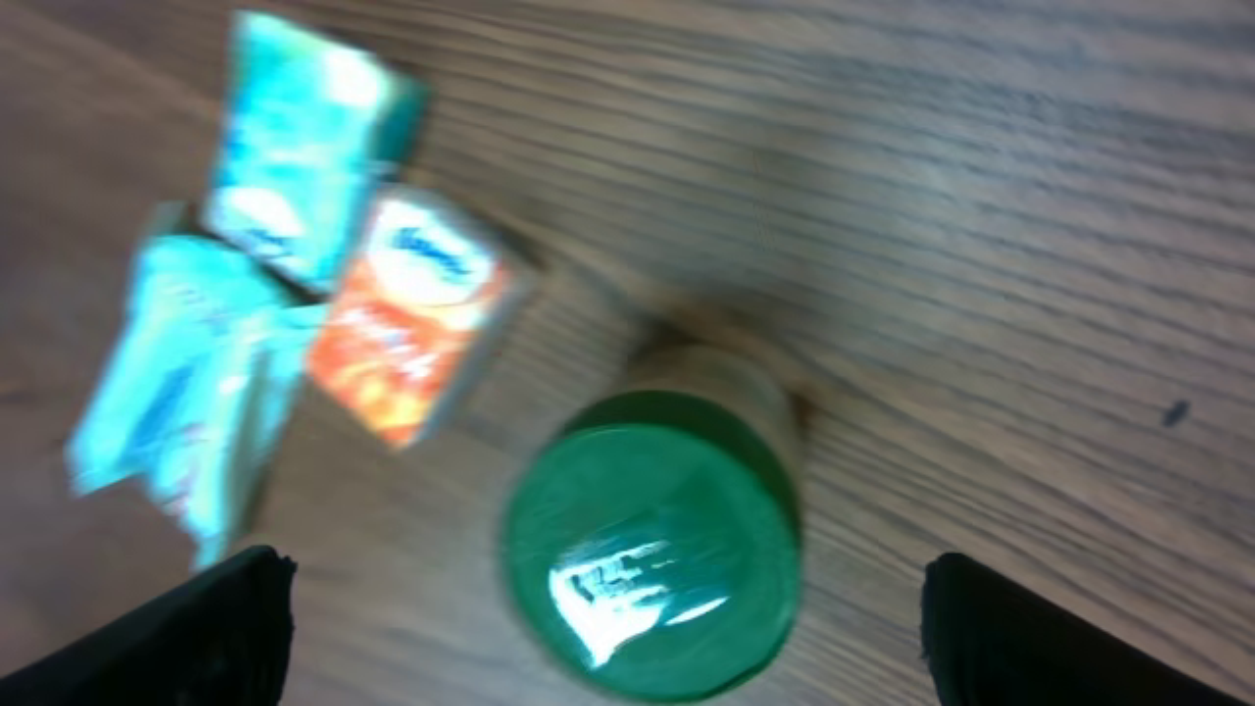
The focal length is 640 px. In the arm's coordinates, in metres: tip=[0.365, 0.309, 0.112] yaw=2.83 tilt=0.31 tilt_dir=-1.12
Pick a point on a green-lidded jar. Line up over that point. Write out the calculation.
Green-lidded jar: at (652, 518)
Spot straight below the gripper: (657, 495)
Offset right in the picture ≈ -0.001 m
Offset up in the picture ≈ -0.004 m
Picture right, in the arm's axes = (cos(yaw), sin(yaw)) = (cos(2.83), sin(2.83)) = (-0.952, 0.307)
Picture up, in the arm's axes = (-sin(yaw), cos(yaw)) = (-0.307, -0.952)
Move = offset right × picture right + offset up × picture up = -0.001 × (-0.952, 0.307) + (-0.004) × (-0.307, -0.952) = (0.002, 0.004) m
Target = tip + move = (0.365, 0.309) + (0.002, 0.004) = (0.367, 0.313) m
Distance to move = √(0.002² + 0.004²) = 0.004 m
Lined up before moving (within 0.02 m)? 0.004 < 0.02, so yes
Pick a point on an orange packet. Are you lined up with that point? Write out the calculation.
Orange packet: at (434, 285)
Spot straight below the gripper: (657, 495)
Offset right in the picture ≈ -0.079 m
Offset up in the picture ≈ 0.033 m
Picture right, in the arm's axes = (cos(yaw), sin(yaw)) = (cos(2.83), sin(2.83)) = (-0.952, 0.307)
Picture up, in the arm's axes = (-sin(yaw), cos(yaw)) = (-0.307, -0.952)
Move = offset right × picture right + offset up × picture up = -0.079 × (-0.952, 0.307) + 0.033 × (-0.307, -0.952) = (0.065, -0.056) m
Target = tip + move = (0.365, 0.309) + (0.065, -0.056) = (0.430, 0.253) m
Distance to move = √(0.065² + (-0.056)²) = 0.086 m
Lined up (within 0.02 m)? 0.086 ≥ 0.02, so no
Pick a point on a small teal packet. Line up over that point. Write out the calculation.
Small teal packet: at (324, 108)
Spot straight below the gripper: (657, 495)
Offset right in the picture ≈ -0.114 m
Offset up in the picture ≈ 0.086 m
Picture right, in the arm's axes = (cos(yaw), sin(yaw)) = (cos(2.83), sin(2.83)) = (-0.952, 0.307)
Picture up, in the arm's axes = (-sin(yaw), cos(yaw)) = (-0.307, -0.952)
Move = offset right × picture right + offset up × picture up = -0.114 × (-0.952, 0.307) + 0.086 × (-0.307, -0.952) = (0.082, -0.117) m
Target = tip + move = (0.365, 0.309) + (0.082, -0.117) = (0.447, 0.192) m
Distance to move = √(0.082² + (-0.117)²) = 0.143 m
Lined up before moving (within 0.02 m)? 0.143 ≥ 0.02, so no
